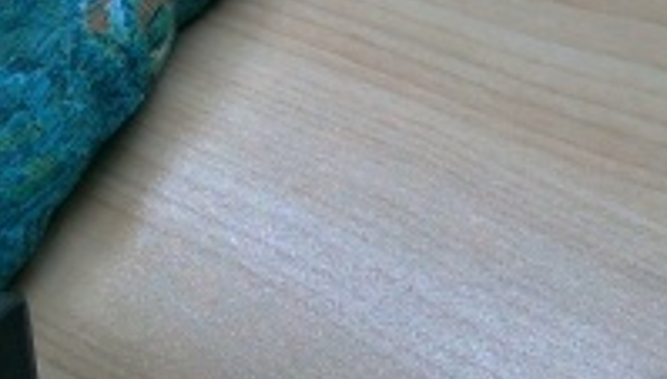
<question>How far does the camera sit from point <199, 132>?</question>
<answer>0.122 m</answer>
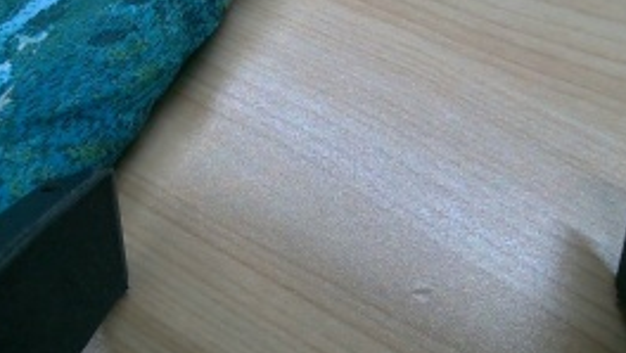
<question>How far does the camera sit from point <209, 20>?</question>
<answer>0.110 m</answer>
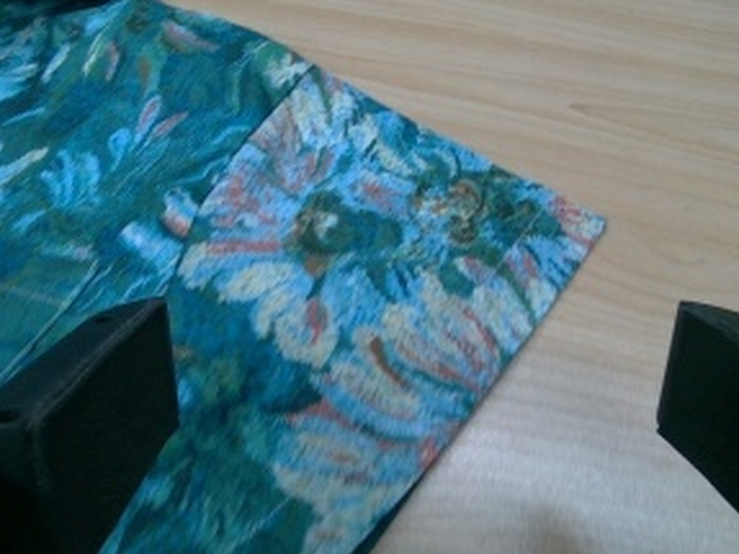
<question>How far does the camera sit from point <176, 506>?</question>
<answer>0.119 m</answer>
